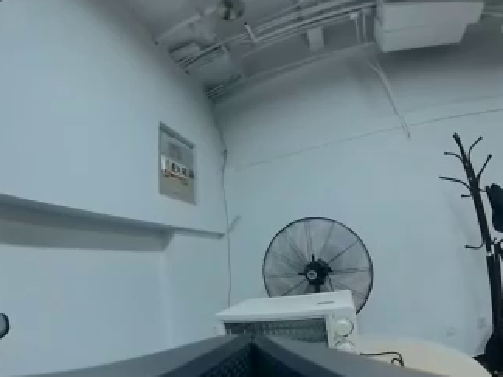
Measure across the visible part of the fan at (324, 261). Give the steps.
Real span ≈ 73.9 cm
Edges: (266, 252), (371, 269)
Apparent span = sqrt((371 - 266)^2 + (269 - 252)^2) = 106 px
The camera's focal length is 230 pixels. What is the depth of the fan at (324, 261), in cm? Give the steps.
Depth = focal length * real span / apparent span = 230 * 73.9 / 106 = 160.3 cm
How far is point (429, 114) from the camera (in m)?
1.701
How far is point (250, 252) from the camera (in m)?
2.175
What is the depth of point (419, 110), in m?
1.736
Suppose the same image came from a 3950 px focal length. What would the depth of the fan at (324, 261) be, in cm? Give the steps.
Depth = focal length * real span / apparent span = 3950 * 73.9 / 106 = 2753.8 cm
